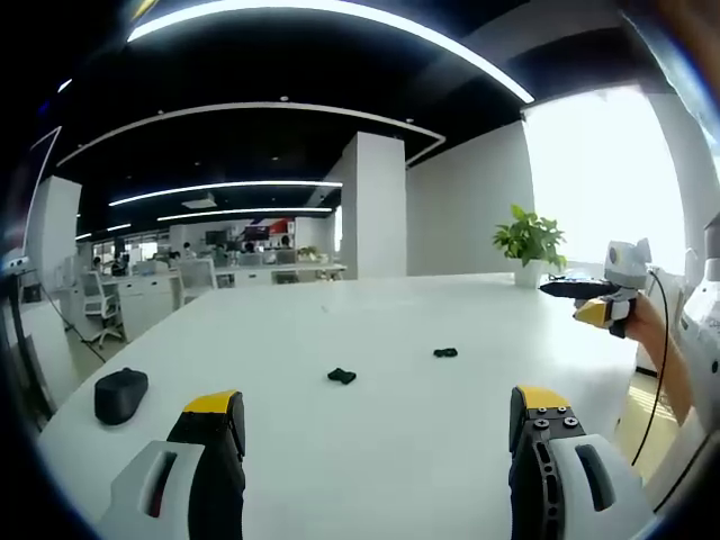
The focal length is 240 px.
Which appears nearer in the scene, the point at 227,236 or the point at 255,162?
the point at 255,162

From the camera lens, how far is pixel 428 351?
1.098 feet

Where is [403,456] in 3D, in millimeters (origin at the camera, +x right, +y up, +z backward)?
(23, -127, -140)

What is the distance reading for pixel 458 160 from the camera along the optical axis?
3042 millimetres

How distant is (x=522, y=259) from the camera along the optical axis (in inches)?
34.38

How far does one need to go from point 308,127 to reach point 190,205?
3.619 meters

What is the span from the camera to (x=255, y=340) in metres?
0.369

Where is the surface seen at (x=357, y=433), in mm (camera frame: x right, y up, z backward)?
(-12, -124, -168)

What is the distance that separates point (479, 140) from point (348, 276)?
2713 mm

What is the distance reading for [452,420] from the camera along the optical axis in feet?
0.583

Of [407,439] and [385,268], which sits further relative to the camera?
[385,268]

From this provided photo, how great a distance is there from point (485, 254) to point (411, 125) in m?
2.088

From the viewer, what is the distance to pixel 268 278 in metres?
2.358

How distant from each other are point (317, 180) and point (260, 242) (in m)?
1.918

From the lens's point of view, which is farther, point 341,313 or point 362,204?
point 362,204

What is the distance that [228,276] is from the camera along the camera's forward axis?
2.315 meters

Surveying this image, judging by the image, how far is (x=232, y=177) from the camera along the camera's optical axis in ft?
13.122

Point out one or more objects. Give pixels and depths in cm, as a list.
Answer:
- potted plant (529,242): 87.7 cm
- white table (449,439): 15.4 cm
